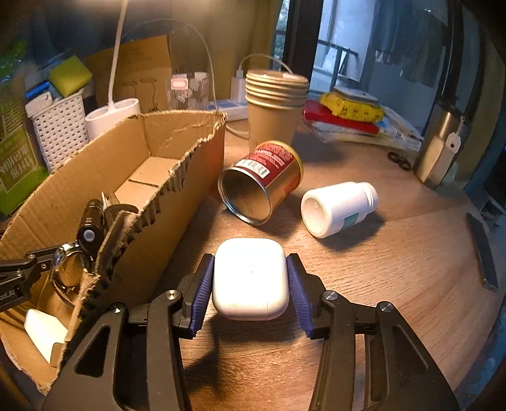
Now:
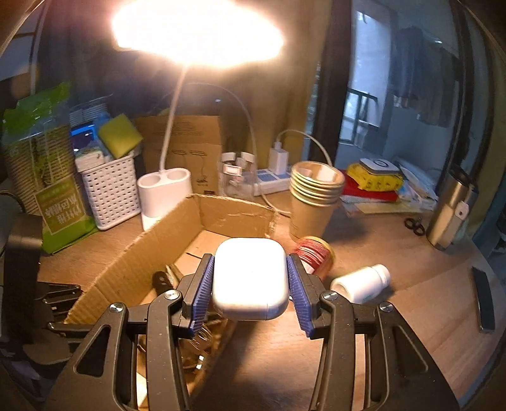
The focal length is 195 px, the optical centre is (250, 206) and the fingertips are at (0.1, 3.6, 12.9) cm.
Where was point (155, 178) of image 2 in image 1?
[103, 111]
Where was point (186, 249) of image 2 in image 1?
[129, 177]
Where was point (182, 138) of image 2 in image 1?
[132, 67]
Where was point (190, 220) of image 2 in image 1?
[132, 142]
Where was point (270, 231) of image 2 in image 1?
[215, 132]
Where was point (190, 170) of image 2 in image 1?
[139, 98]
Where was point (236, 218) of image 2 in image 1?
[182, 134]
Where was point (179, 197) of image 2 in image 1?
[121, 118]
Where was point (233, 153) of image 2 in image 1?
[184, 74]
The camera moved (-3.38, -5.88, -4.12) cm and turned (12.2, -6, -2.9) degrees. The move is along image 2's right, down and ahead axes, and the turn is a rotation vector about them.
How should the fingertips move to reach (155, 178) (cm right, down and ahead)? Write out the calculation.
Same point in image 1: (103, 111)
Lens distortion: too large to triangulate
Depth ≈ 30.0 cm
Right of the camera ≈ -15.9 cm
Down from the camera ≈ -4.7 cm
Offset = (right, down, depth) − fingertips = (-15.9, -4.7, 30.0) − (0.1, 3.6, 12.9) = (-16.0, -8.3, 17.1) cm
Between the fingers? no
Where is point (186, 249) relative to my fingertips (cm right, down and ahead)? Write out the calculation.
Same point in image 1: (129, 177)
Lens distortion: too large to triangulate
Depth ≈ 26.0 cm
Right of the camera ≈ -9.0 cm
Down from the camera ≈ 6.1 cm
Offset = (right, down, depth) − fingertips = (-9.0, 6.1, 26.0) − (0.1, 3.6, 12.9) = (-9.1, 2.5, 13.1) cm
Between the fingers? no
